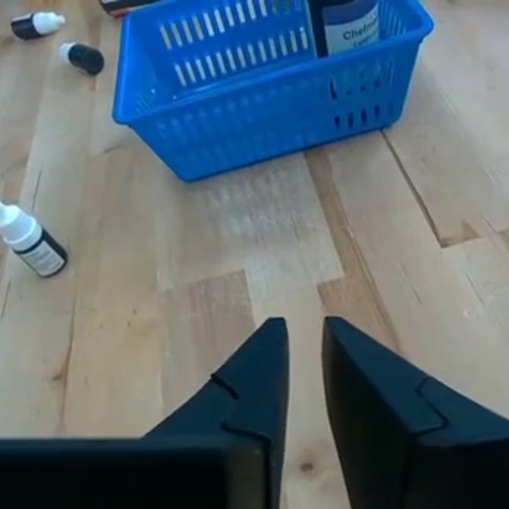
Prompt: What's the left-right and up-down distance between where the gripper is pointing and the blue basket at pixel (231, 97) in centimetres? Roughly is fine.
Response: 3 centimetres left; 5 centimetres up

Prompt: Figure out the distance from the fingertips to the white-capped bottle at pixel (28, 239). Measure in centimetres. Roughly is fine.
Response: about 18 centimetres

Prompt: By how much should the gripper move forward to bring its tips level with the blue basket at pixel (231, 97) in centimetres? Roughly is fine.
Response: about 14 centimetres

